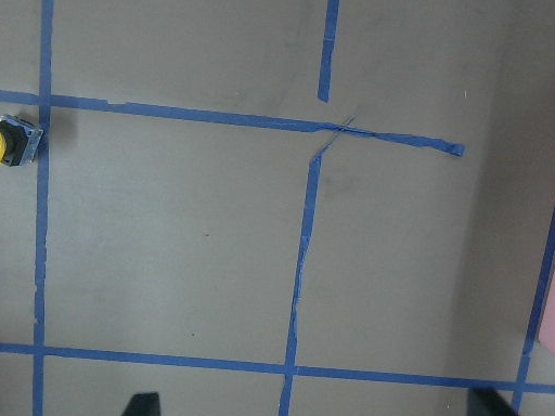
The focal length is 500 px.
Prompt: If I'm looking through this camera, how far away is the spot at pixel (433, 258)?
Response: around 47.8 cm

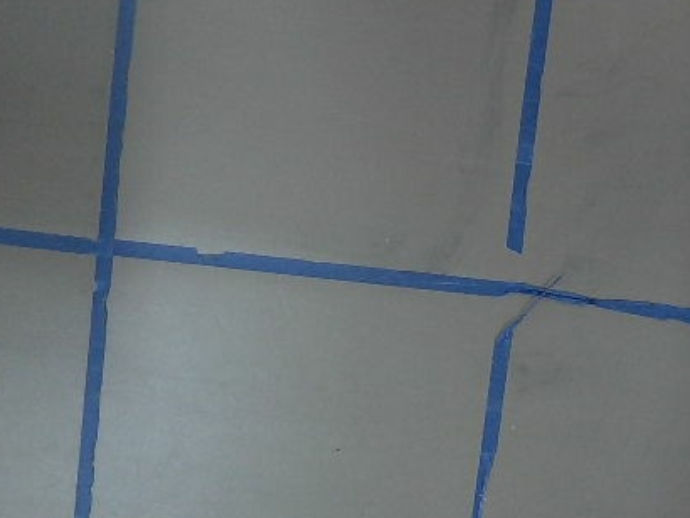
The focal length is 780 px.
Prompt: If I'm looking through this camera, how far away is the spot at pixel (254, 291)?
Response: around 47.3 cm

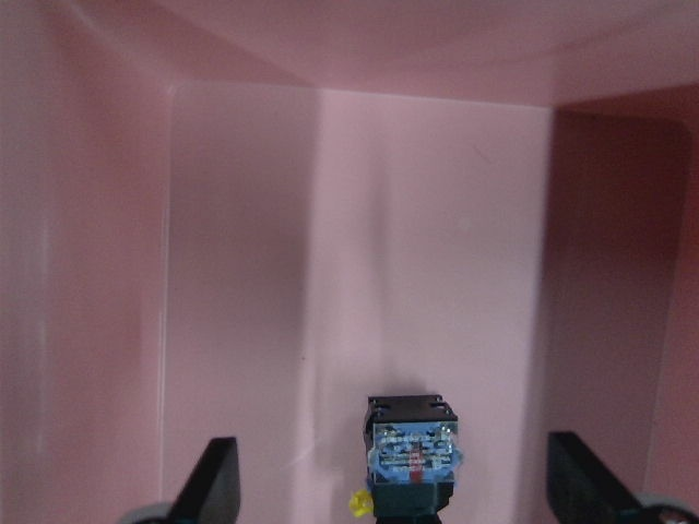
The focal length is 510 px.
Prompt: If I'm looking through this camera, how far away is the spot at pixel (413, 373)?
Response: around 21.4 cm

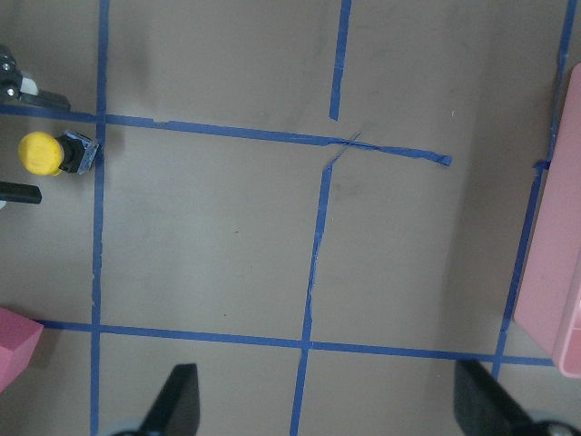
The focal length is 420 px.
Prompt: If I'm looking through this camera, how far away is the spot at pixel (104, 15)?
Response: around 42.0 cm

